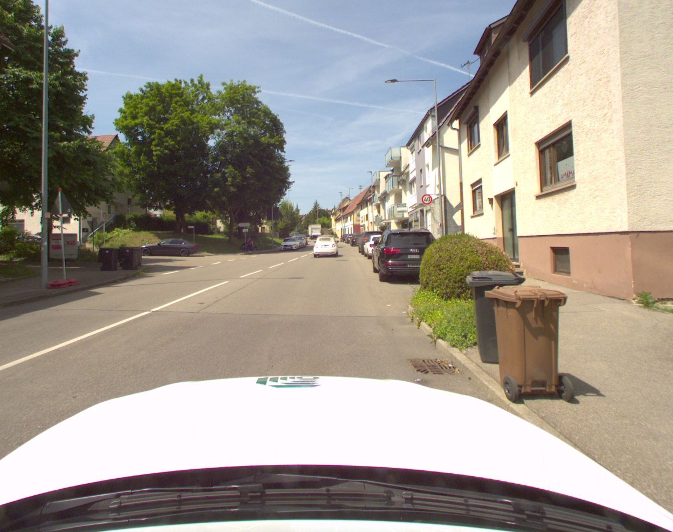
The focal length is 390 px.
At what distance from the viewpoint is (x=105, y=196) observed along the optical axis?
17.8 meters

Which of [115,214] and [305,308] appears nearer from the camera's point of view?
[305,308]

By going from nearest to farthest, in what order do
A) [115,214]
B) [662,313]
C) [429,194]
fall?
[662,313] → [429,194] → [115,214]

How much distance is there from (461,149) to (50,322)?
1803 centimetres

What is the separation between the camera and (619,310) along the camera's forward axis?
267 inches

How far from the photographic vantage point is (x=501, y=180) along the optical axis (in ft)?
44.7

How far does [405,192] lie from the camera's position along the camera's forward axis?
38.0 m

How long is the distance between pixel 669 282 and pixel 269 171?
3575 cm

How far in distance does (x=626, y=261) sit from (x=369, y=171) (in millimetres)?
49890

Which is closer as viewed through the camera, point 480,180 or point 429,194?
point 480,180

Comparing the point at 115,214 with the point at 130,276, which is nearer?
the point at 130,276

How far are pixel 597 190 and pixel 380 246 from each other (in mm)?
6508

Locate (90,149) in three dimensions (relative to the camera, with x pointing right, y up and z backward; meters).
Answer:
(-11.13, 5.12, -15.70)

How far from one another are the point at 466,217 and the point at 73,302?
16.4m

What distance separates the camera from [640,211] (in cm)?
724

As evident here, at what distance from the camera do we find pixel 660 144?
719cm

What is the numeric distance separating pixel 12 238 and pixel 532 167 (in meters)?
26.3

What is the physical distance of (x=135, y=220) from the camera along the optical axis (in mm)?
37768

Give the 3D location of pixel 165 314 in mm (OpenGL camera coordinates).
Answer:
(-3467, -956, -7454)

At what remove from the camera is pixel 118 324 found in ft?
21.4

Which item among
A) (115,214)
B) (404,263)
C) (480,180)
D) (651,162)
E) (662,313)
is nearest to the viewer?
(662,313)

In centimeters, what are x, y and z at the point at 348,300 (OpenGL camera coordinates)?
(20, -78, -927)

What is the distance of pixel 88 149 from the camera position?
15.8m
